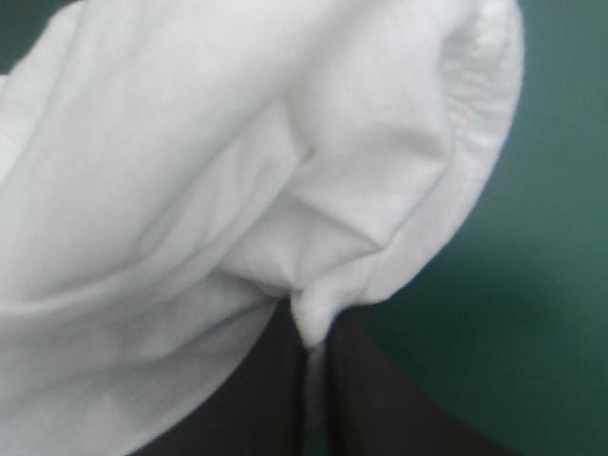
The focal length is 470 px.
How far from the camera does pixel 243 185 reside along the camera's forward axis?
10.5cm

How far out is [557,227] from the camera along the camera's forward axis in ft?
0.317

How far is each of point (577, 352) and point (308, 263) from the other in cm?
6.1

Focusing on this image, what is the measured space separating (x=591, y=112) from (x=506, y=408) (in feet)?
0.218

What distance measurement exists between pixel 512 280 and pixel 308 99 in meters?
0.058

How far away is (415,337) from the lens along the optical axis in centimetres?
10.7

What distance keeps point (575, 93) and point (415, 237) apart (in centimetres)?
4.2

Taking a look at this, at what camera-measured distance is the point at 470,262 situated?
10.2 cm

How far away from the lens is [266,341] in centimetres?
9.4

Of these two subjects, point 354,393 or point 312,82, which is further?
point 312,82

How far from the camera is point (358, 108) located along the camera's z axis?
99 millimetres

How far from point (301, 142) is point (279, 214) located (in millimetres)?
17

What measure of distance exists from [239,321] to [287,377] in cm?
4.0

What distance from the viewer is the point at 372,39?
0.319ft

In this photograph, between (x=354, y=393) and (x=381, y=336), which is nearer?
(x=354, y=393)

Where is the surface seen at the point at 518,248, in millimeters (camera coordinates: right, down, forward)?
(45, 9, 98)

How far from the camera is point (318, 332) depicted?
10.0 centimetres

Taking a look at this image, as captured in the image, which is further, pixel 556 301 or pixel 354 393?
pixel 556 301

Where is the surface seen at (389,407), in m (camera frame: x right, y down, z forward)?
(0.013, 0.030, 0.071)

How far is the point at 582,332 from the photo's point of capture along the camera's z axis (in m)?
0.101

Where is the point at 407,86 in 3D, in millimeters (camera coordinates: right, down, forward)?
(22, -25, 97)
